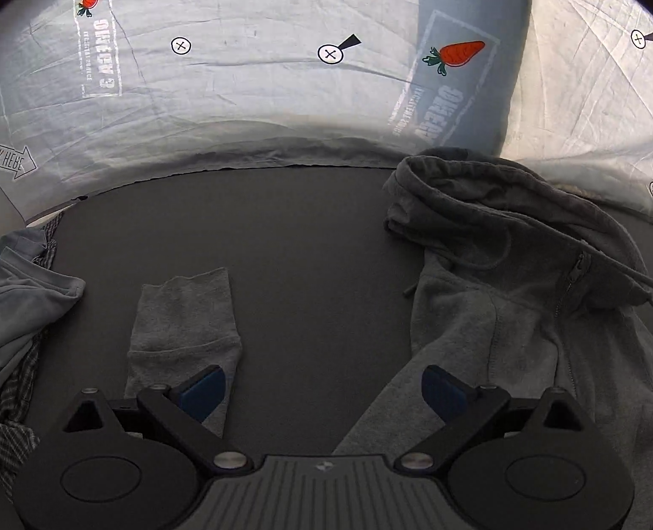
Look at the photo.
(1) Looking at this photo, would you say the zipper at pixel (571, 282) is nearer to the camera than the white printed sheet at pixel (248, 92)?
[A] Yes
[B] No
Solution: [A] Yes
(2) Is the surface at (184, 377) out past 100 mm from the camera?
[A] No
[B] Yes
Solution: [B] Yes
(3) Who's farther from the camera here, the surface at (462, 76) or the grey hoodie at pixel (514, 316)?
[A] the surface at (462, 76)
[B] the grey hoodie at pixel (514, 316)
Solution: [A] the surface at (462, 76)
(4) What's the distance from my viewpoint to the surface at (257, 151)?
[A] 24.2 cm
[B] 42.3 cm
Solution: [B] 42.3 cm
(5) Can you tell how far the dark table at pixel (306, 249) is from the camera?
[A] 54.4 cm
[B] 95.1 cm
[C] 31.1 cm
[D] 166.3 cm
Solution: [C] 31.1 cm
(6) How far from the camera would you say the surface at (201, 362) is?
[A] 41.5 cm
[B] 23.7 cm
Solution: [B] 23.7 cm
